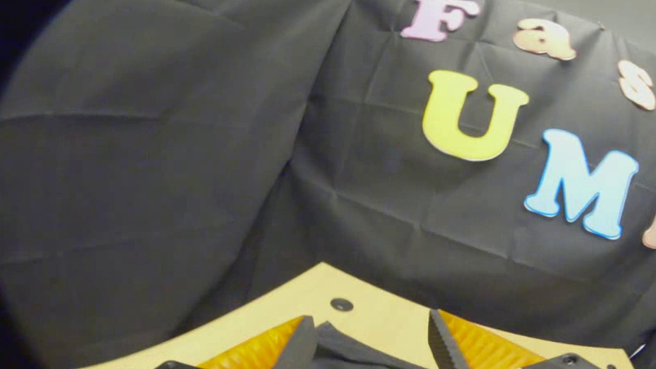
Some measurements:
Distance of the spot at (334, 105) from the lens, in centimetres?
Around 116.6 cm.
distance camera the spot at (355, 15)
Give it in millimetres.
About 1142 mm.
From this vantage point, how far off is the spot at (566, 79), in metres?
Its depth is about 0.624 m.
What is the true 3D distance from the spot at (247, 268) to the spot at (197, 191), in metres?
Looks like 0.681 m.
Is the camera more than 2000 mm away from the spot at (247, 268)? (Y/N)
N
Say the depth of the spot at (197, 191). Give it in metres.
0.911 m from the camera.
